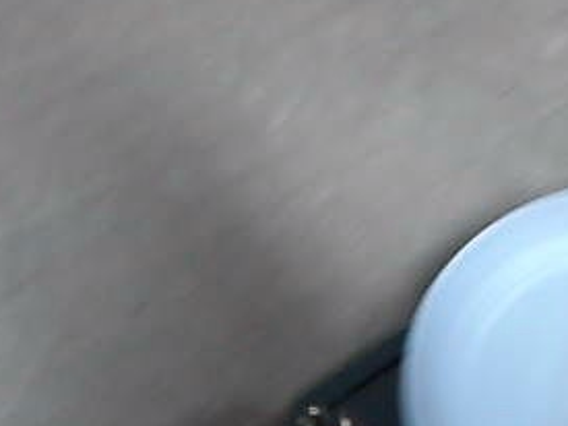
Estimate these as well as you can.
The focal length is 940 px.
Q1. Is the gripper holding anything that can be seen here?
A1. Nothing that can be seen

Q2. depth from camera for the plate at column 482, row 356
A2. 407 millimeters.

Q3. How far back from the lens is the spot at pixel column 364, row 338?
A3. 432 millimeters.

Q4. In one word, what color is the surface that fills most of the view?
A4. Gray

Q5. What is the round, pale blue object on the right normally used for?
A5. It looks like a plate or shallow dish, which is normally used for serving food.

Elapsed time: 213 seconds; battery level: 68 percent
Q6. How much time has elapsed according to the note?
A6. The elapsed time is 213 seconds.

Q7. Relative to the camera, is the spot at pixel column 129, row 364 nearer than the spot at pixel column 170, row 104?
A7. Yes.

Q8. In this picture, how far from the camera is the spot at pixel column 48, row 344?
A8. 456 millimeters.

